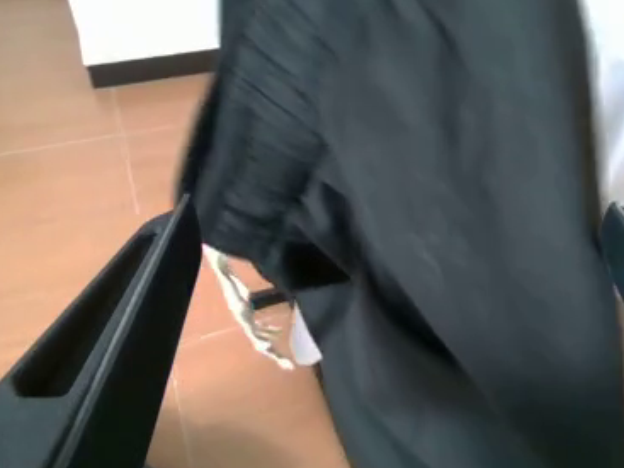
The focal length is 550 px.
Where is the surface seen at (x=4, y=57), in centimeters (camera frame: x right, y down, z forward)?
(-109.0, -63.0, 203.3)

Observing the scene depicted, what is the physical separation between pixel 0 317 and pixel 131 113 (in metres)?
0.80

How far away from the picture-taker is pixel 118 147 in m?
1.77

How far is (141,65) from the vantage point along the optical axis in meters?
1.99

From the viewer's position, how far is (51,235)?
5.051 feet

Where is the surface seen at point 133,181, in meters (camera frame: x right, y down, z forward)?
(-0.528, -0.158, 1.683)

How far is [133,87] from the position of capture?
1.96m

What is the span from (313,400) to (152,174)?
869 millimetres

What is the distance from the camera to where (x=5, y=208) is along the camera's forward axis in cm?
159.5

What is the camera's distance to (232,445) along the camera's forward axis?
47.08 inches

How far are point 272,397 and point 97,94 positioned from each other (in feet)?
4.11

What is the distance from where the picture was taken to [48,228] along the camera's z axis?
5.091ft

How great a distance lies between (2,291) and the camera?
4.663ft

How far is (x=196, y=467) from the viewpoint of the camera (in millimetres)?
1163

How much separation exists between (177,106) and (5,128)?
0.53m

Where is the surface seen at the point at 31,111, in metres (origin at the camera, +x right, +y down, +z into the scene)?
(-0.911, -0.400, 1.860)
